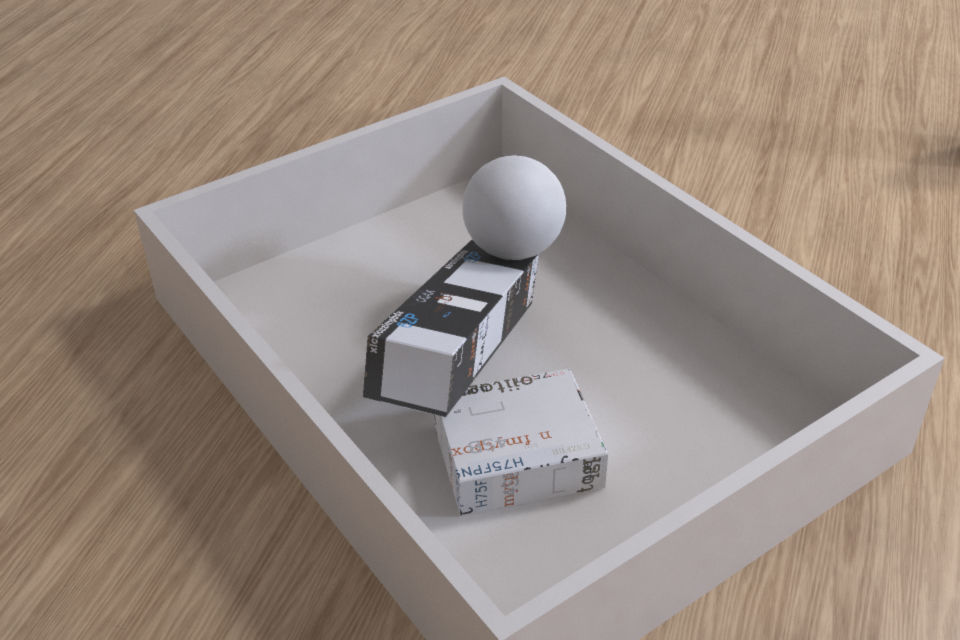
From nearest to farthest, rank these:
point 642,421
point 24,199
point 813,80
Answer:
point 642,421 < point 24,199 < point 813,80

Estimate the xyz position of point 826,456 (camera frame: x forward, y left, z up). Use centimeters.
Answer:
(57.5, -18.0, -7.1)

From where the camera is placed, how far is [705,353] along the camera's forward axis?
71.3cm

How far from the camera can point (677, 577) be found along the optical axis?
54.3cm

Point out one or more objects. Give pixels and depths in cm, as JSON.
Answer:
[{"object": "ball", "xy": [514, 207], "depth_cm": 67.8}]

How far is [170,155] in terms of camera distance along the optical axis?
91.1 centimetres

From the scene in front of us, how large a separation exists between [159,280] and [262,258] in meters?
0.082

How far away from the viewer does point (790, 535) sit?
1.981 feet

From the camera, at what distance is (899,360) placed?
61.6cm

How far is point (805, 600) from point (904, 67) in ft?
2.025

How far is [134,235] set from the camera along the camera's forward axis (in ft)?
2.708

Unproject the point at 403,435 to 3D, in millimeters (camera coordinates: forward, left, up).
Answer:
(661, 46, -69)

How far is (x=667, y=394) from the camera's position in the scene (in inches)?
26.96

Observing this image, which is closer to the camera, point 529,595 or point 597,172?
point 529,595

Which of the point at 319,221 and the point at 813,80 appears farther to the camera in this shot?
the point at 813,80

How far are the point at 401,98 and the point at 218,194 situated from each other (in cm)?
28.3

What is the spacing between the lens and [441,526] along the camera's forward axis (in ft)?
1.995

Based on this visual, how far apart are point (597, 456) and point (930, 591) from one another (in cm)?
18.5
